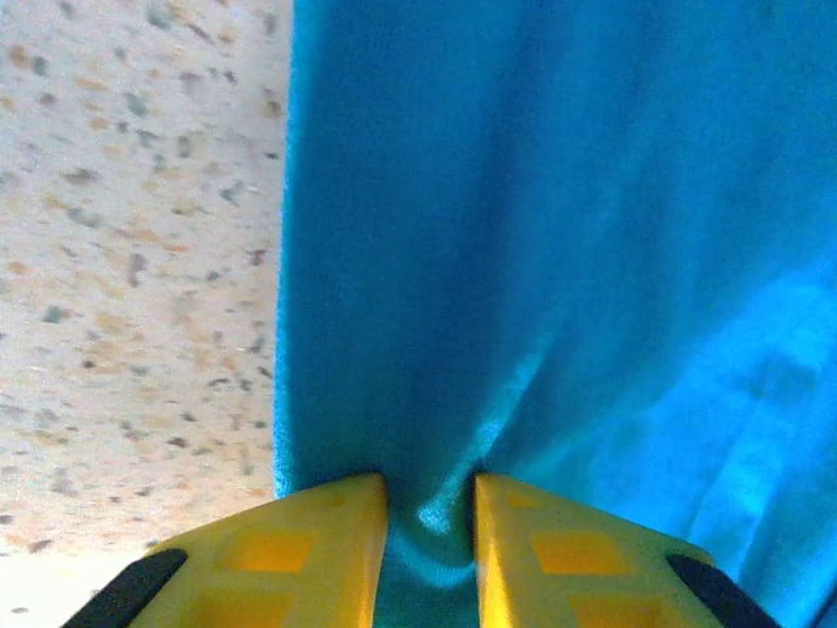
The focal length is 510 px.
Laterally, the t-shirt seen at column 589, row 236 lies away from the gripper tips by 2.7 cm right.
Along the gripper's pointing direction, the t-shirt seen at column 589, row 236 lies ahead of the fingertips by 1.4 cm.
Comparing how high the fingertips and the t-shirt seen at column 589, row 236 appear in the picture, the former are lower.
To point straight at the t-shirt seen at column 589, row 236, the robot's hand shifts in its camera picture up.
